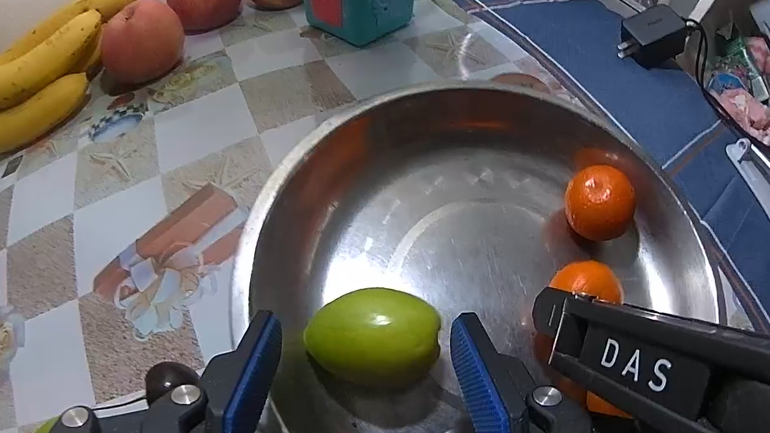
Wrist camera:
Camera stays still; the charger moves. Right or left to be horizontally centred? left
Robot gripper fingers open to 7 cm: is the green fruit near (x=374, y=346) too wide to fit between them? No
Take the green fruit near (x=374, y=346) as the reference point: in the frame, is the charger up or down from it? up
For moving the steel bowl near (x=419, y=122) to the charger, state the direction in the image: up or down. up
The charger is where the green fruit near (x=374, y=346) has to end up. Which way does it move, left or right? right
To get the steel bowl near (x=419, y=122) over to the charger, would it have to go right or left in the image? right
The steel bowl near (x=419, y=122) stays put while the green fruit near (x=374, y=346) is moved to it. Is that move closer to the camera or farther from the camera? farther
